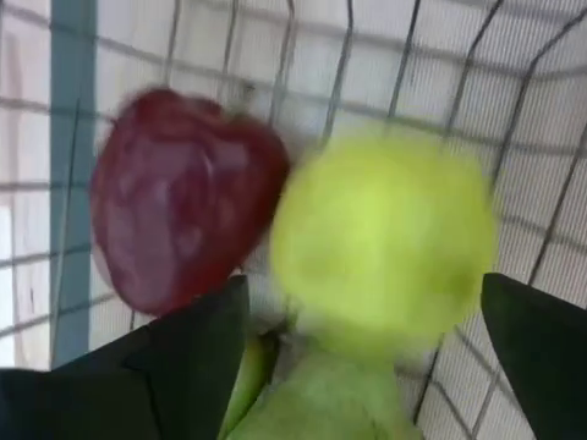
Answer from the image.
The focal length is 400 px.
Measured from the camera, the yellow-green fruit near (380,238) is 0.107m away.
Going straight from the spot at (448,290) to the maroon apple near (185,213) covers 0.086m.
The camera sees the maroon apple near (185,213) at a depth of 0.134m.
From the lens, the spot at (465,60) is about 0.155m away.
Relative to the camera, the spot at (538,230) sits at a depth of 0.157m.
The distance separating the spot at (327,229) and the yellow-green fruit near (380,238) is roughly 0.015m.
